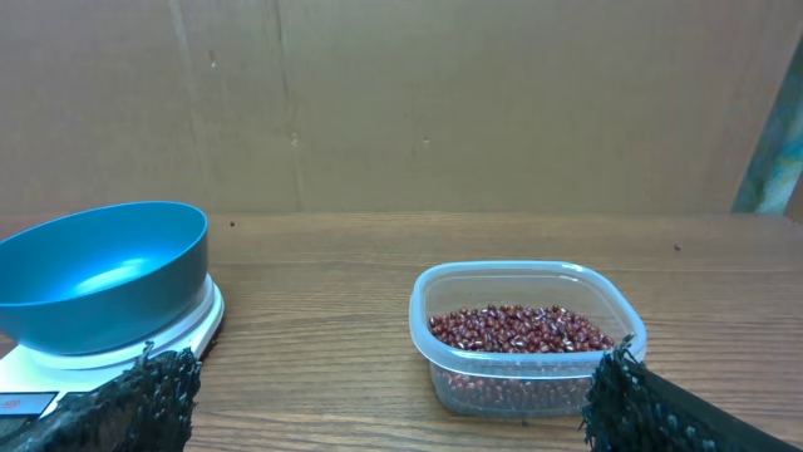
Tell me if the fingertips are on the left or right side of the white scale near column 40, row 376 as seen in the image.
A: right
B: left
A
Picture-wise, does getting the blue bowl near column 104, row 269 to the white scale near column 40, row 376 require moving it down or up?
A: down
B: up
A
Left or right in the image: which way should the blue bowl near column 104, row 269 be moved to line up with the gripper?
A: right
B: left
A
